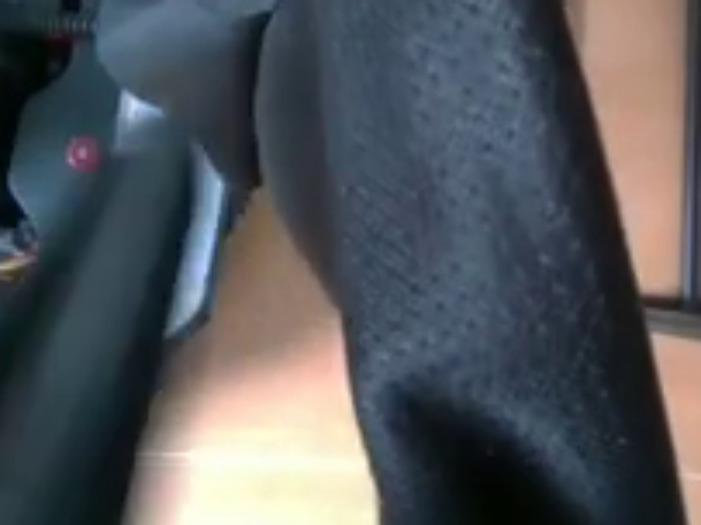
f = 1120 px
> how far away is the surface at (29, 60) from the camera in this shot
A: 166 cm B: 102 cm
B
> Estimate the distance between the camera and the surface at (640, 215).
A: 201 cm B: 124 cm C: 325 cm
B
> the depth at the surface at (22, 198)?
A: 101 cm B: 180 cm C: 321 cm
A
> What depth does the camera see the surface at (685, 236) at?
A: 560 cm B: 264 cm C: 1192 cm D: 124 cm
D
> Give me the direct distance from the surface at (29, 60) to the surface at (685, 236).
A: 72 cm B: 144 cm
A
> I'm wondering how far the surface at (647, 198) is from the surface at (22, 198).
A: 66 cm B: 37 cm C: 21 cm
A
> How far back from the lens is the surface at (647, 198)?
A: 124 cm B: 535 cm C: 60 cm D: 258 cm
A
